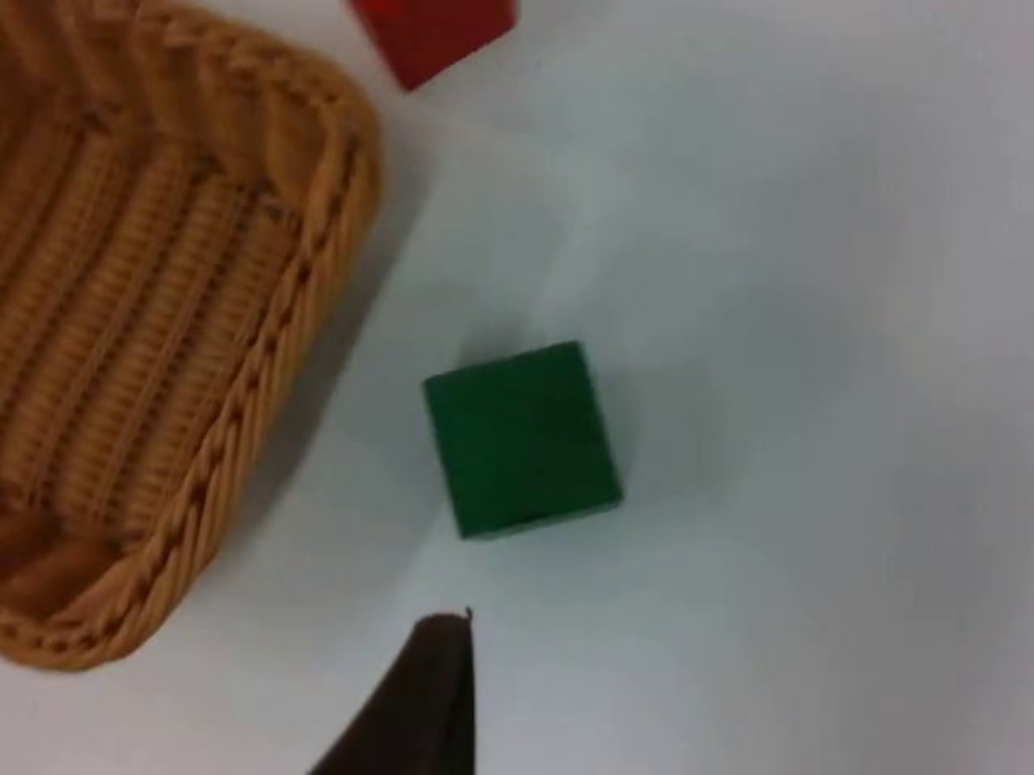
The real-world width of the green cube at (519, 423) is close to 2 inches.
The scene depth at the basket is 14 inches.
From the camera's viewpoint, the farther of the green cube at (519, 423) and the red cube at (425, 36) is the red cube.
